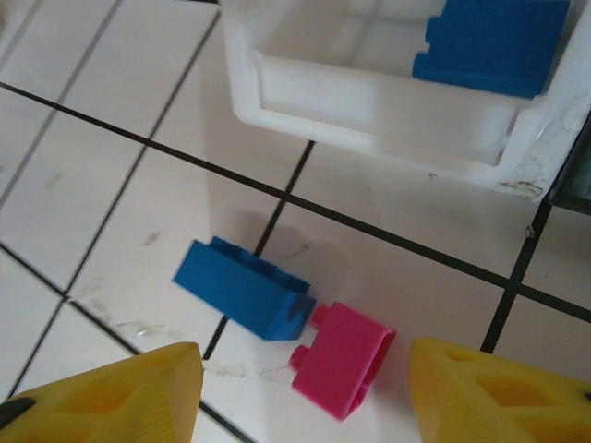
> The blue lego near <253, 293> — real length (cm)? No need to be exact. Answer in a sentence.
A ruler laid along the blue lego near <253, 293> would read about 5 cm.
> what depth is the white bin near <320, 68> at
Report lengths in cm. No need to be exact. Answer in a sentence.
The z-distance from the camera to the white bin near <320, 68> is 13 cm.
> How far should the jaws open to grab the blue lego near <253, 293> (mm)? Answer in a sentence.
The width of the blue lego near <253, 293> is 24 mm.
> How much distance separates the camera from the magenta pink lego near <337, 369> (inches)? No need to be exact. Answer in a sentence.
In this image, the depth of the magenta pink lego near <337, 369> is roughly 4 in.
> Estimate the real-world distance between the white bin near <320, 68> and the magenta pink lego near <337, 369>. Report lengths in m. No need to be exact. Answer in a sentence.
The real-world distance between the white bin near <320, 68> and the magenta pink lego near <337, 369> is approximately 0.10 m.
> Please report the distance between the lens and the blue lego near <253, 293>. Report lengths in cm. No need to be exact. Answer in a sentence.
From where the picture was taken, the blue lego near <253, 293> is about 13 cm away.
